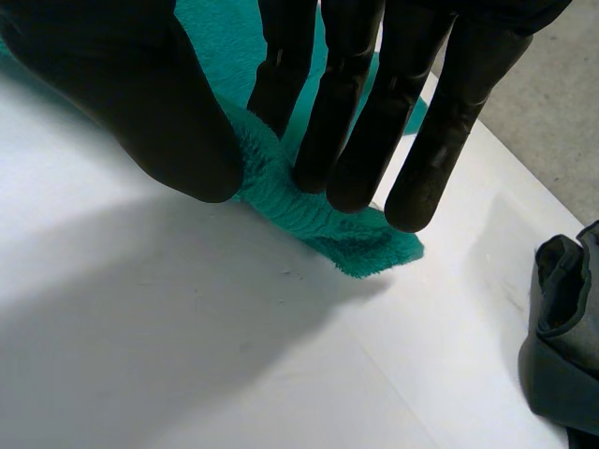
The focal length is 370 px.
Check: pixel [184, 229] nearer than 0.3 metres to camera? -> Yes
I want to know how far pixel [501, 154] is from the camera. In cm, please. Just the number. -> 53.5
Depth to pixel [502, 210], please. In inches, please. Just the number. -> 14.9
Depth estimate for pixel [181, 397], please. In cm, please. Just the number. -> 11.6
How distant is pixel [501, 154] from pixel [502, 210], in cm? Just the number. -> 19.7
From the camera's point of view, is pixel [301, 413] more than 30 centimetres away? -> No
